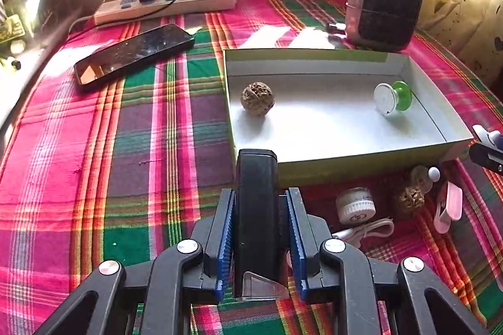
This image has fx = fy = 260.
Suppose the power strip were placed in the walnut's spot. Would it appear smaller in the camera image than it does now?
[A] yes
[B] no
B
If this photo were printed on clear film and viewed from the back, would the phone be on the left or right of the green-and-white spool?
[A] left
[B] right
B
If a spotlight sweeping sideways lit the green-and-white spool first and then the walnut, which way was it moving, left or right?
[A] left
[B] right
A
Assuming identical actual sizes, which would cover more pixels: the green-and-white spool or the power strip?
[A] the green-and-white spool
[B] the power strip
A
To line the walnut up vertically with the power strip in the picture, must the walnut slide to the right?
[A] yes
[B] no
B
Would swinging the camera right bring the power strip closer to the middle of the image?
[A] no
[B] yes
A
